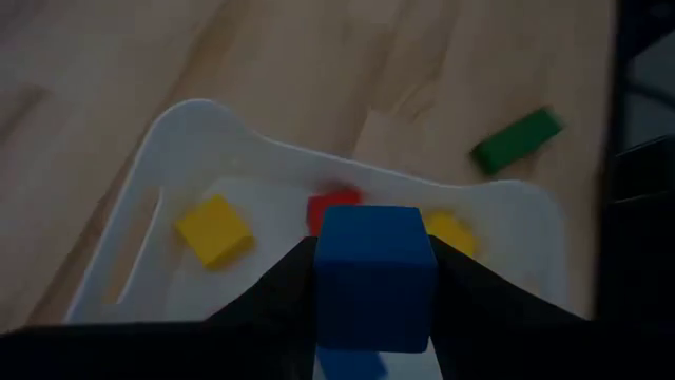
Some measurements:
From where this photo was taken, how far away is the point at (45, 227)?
20.3 centimeters
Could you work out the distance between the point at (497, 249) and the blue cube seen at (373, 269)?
14.0 centimeters
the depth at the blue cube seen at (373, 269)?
7.8 centimeters
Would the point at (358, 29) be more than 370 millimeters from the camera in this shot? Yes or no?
no
